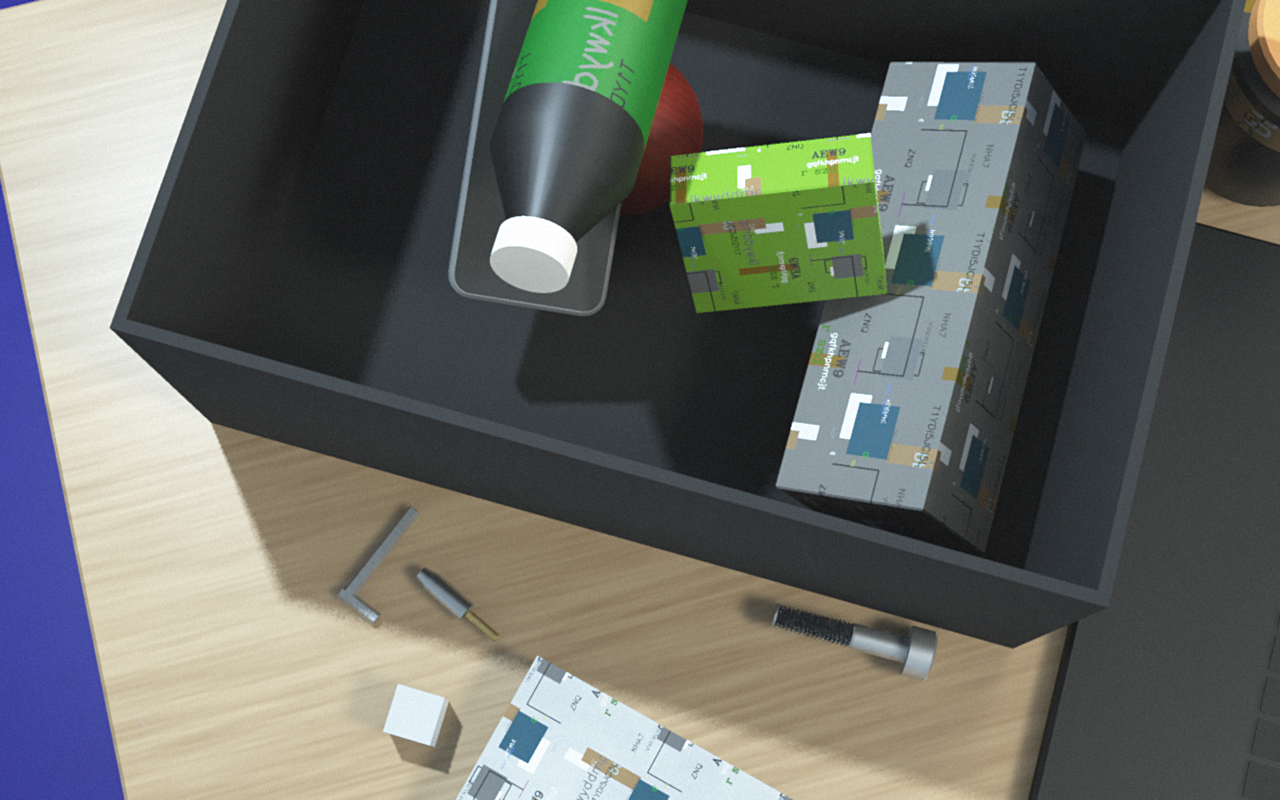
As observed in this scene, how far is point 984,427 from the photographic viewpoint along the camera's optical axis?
78.6cm

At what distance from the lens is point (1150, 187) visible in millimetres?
781

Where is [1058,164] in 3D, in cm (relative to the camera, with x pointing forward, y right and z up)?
(82.0, 18.6, 10.4)

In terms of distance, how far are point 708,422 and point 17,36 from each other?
383 mm

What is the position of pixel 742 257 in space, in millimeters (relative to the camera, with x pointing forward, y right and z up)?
(764, 42, 59)

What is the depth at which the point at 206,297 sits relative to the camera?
77.7 centimetres

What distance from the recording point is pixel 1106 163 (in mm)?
879

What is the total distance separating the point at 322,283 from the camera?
2.835 ft

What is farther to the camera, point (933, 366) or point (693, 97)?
point (693, 97)

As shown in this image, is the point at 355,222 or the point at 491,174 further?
the point at 355,222

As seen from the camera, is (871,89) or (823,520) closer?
(823,520)

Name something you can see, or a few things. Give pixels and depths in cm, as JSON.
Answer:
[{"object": "bolt", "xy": [866, 639], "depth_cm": 81.5}, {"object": "bottle", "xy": [575, 128], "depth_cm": 68.1}]

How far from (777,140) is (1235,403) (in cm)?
24.4

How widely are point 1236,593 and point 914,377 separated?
18.9 centimetres

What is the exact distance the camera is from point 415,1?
2.938 feet

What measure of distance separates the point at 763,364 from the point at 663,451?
62mm

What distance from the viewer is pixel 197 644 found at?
830 mm

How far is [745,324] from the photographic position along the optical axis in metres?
0.861
